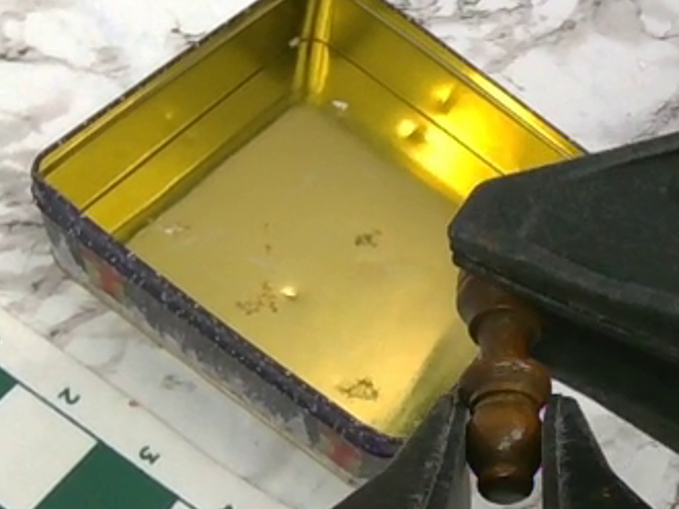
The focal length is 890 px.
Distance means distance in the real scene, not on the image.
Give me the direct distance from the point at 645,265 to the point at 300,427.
232 millimetres.
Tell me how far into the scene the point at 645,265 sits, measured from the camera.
134 millimetres.
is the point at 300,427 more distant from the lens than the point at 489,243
Yes.
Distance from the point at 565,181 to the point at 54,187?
244 millimetres.
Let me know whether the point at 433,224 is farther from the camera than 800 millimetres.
No.
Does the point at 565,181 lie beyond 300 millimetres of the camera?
No.
